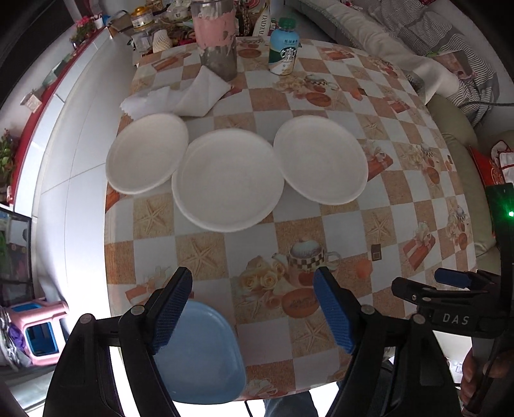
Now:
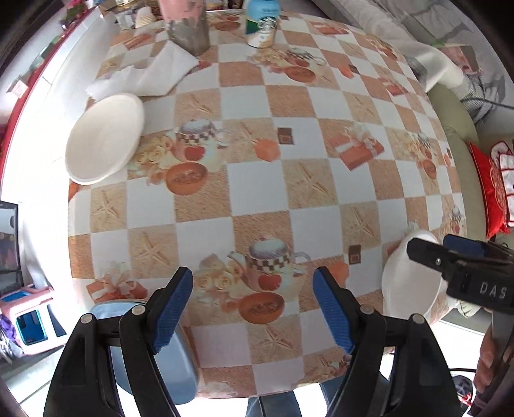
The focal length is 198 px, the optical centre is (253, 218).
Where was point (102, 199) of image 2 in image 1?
[146, 208]
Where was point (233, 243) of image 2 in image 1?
[276, 246]
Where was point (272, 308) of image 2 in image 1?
[310, 302]
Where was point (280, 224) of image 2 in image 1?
[314, 228]
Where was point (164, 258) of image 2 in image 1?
[212, 261]
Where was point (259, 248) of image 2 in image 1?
[298, 249]
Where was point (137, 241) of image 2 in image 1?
[185, 246]
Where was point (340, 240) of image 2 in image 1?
[363, 240]
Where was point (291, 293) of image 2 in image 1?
hidden
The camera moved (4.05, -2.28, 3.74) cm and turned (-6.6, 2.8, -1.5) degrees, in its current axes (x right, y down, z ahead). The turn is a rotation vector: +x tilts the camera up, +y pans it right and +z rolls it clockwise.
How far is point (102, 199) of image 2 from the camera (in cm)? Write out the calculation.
Match in image 1: (146, 208)
Lens distortion: too large to triangulate
Depth: about 22.1 cm
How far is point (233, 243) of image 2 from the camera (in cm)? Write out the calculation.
Match in image 1: (276, 246)
Lens distortion: small
Without the rotation = (276, 246) rotated by (6.6, -2.8, 1.5) degrees = (266, 223)
Disparity in x = 266 - 233 = 33 px
Pixels from centre = 266 - 253 = 13 px
Depth = (focal length * move right - pixels from centre * move ahead) / disparity = (198 * 4.05 - 13 * 3.74) / 33 = (801.9 - 48.62) / 33 = 753.28 / 33 = 22.8 cm
